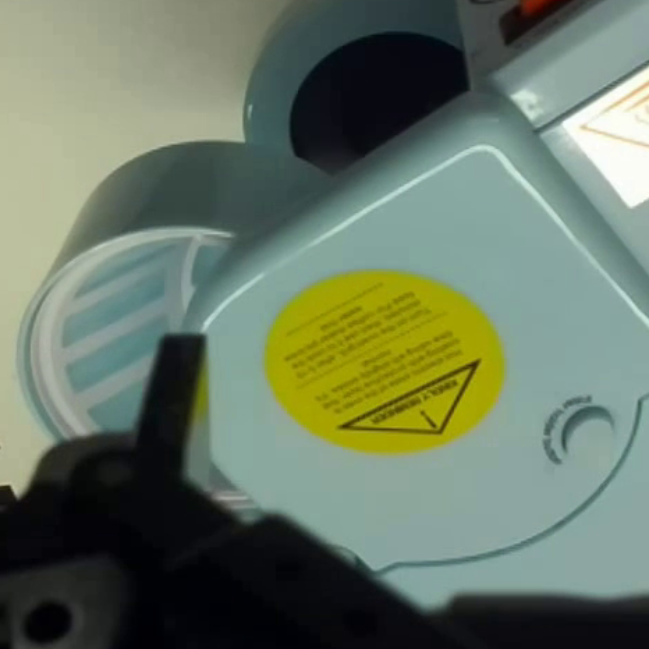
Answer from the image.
Prompt: Judging by the image, how wide do you think the yellow sticker at pixel (383, 355) is?
[A] 2.4 centimetres
[B] 4.0 centimetres
[C] 11.0 centimetres
[D] 6.6 centimetres
Response: D

Prompt: Can you tell how far the yellow sticker at pixel (383, 355) is from the camera?
[A] 28.3 centimetres
[B] 106.9 centimetres
[C] 55.0 centimetres
[D] 208.0 centimetres
Response: A

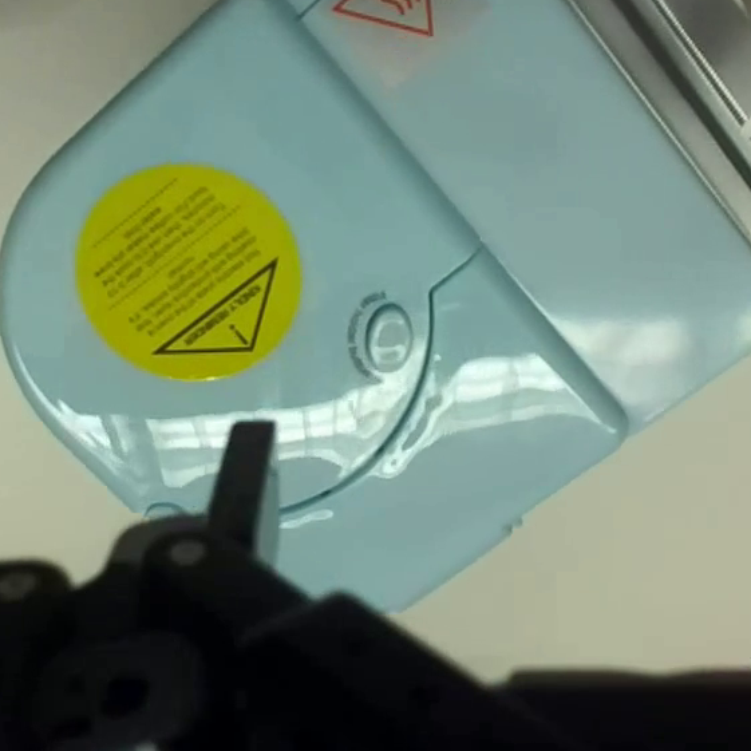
Prompt: Judging by the image, how wide do you think the yellow label is?
[A] 4.1 centimetres
[B] 1.7 centimetres
[C] 2.6 centimetres
[D] 6.5 centimetres
Response: D

Prompt: Can you tell how far the button at pixel (387, 327) is from the camera?
[A] 29.2 centimetres
[B] 17.6 centimetres
Response: A

